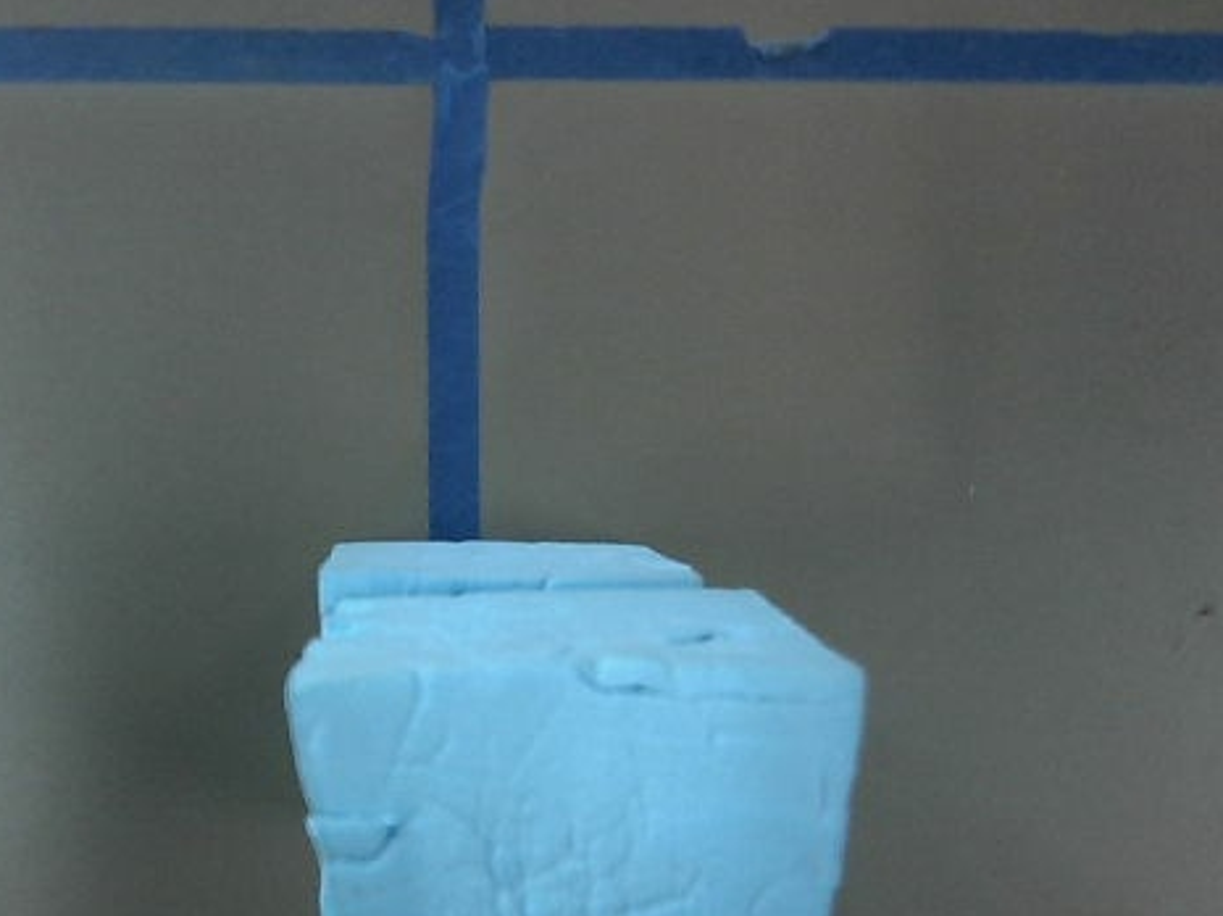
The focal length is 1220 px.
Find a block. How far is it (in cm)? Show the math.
Pixel: (579, 793)
Endpoints: (322, 883), (835, 883)
Size in the image = 835 - 322 = 513 px
Real size: about 5.8 cm
Depth = focal length * real size / size in the image = 1220 * 5.8 / 513 = 13.8 cm
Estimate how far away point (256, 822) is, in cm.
24.7
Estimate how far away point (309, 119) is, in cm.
23.0
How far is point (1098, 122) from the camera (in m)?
0.23
